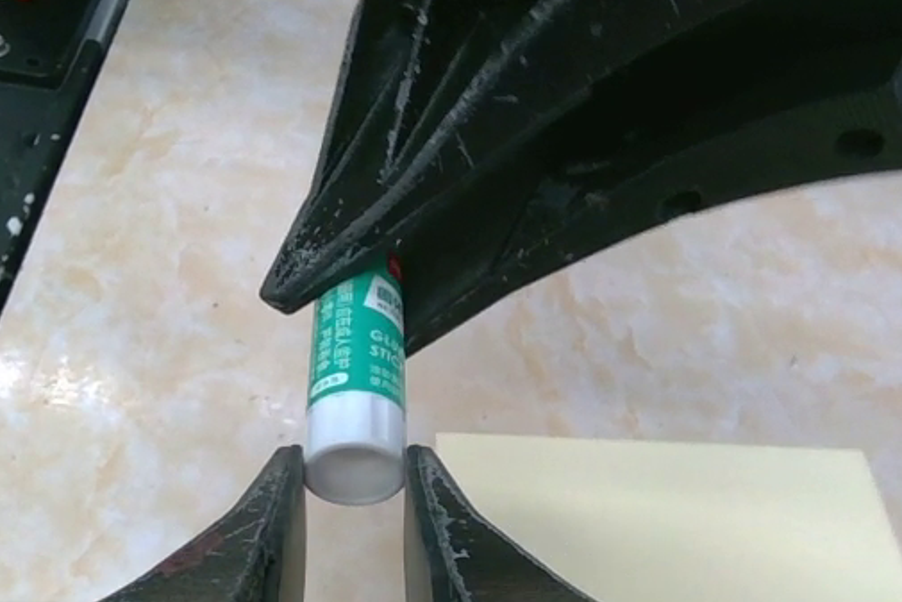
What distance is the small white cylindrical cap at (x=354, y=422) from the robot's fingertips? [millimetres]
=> around 17 mm
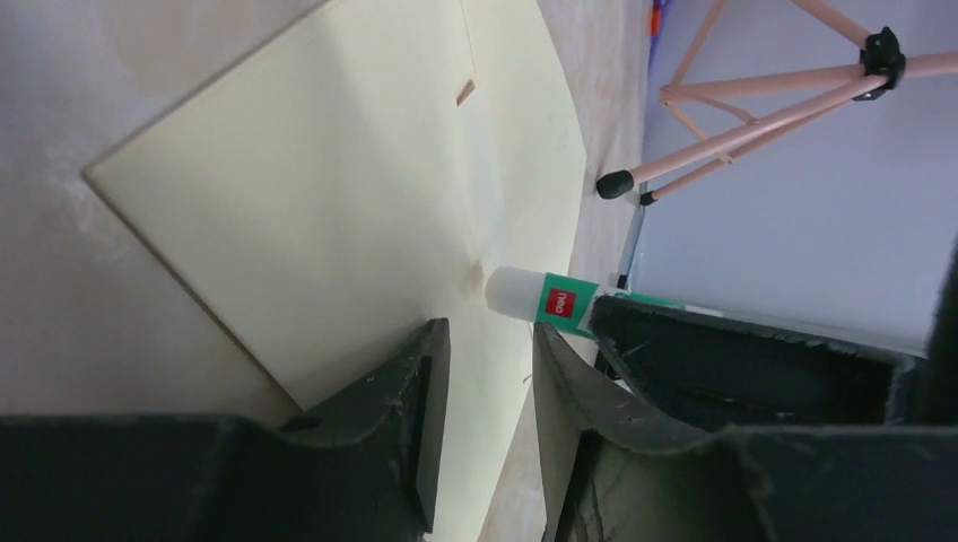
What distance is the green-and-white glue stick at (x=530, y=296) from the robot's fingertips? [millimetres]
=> around 25 mm
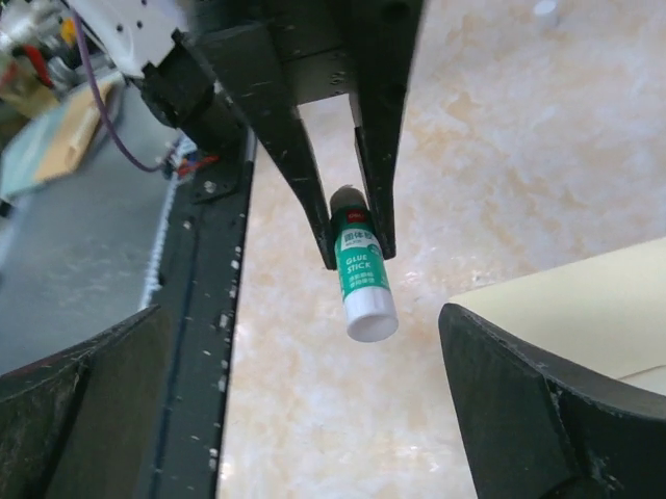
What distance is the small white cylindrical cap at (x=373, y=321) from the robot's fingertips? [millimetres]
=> around 29 mm
